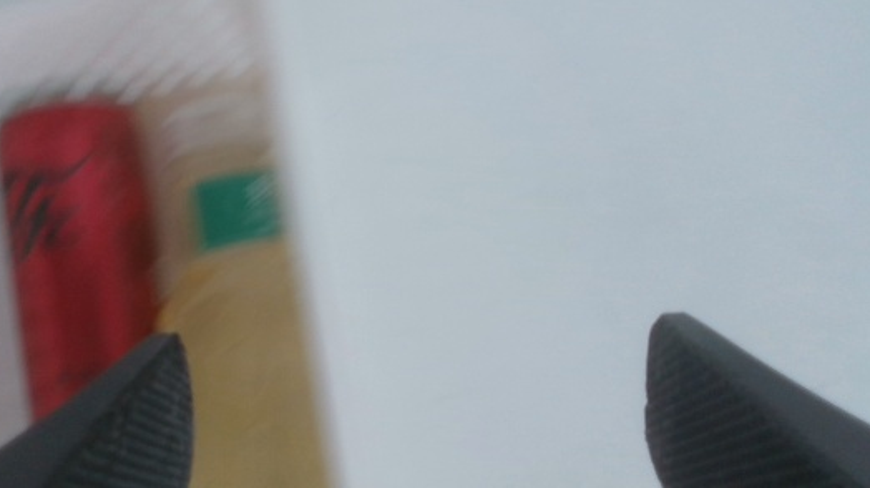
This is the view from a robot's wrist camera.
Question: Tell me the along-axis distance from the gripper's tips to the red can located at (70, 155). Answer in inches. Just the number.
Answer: 6.5

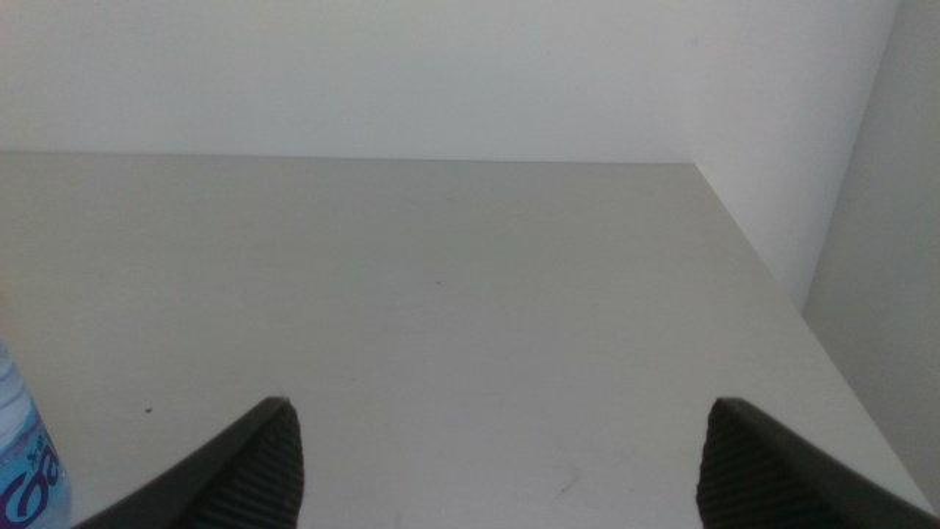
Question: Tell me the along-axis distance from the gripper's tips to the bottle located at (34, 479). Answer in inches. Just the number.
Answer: 4.0

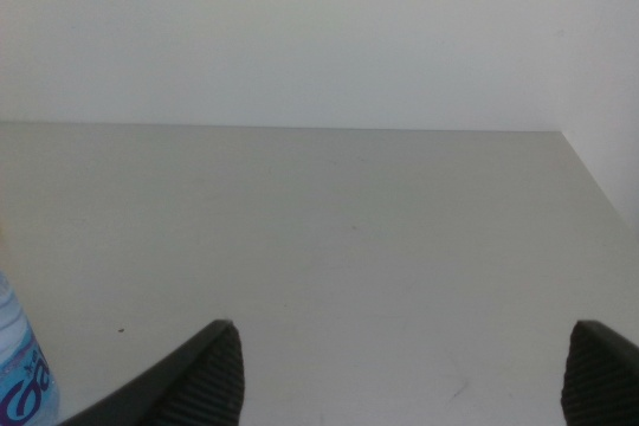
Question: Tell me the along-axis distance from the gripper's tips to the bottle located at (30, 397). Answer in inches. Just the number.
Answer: 3.9

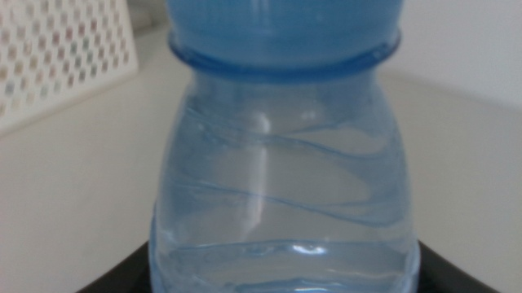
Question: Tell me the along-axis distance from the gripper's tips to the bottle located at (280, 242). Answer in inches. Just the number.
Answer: 3.9

